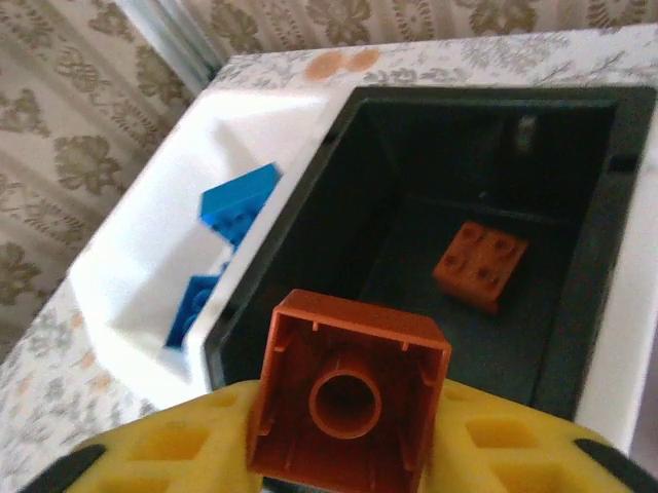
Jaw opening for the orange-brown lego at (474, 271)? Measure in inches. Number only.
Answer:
1.2
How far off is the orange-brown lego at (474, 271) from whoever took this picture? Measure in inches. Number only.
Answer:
7.2
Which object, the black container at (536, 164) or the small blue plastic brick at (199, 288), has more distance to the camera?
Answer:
small blue plastic brick
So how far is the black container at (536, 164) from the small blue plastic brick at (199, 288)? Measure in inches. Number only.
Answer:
7.8
